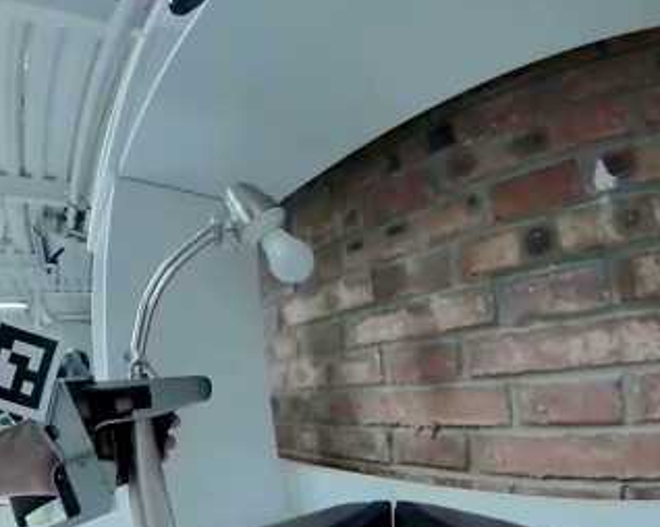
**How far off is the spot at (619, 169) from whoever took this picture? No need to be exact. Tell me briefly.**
It's roughly 0.24 meters from the lens.

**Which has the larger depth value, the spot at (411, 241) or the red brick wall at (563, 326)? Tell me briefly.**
The spot at (411, 241) lies farther out.

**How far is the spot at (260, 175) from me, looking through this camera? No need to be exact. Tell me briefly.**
About 0.47 meters from the camera.

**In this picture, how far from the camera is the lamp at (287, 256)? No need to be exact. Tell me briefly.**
The lamp at (287, 256) sits about 0.34 meters away.

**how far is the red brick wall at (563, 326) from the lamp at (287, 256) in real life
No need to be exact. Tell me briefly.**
Straight line: 0.30 meters.

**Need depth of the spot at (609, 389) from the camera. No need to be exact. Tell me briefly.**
It's roughly 0.20 meters from the lens.

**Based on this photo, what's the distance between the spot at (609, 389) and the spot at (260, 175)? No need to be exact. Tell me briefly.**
It comes to 0.50 meters.

